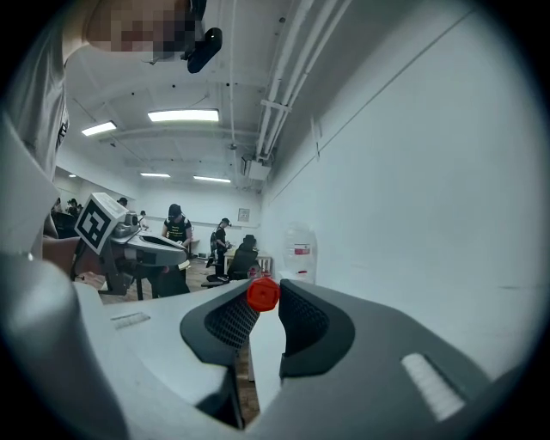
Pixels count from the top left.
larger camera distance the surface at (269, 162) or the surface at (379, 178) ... surface at (269, 162)
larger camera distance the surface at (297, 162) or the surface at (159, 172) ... surface at (159, 172)
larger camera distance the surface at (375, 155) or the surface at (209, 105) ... surface at (209, 105)
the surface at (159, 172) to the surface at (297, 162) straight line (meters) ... 4.61
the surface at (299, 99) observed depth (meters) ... 1.77
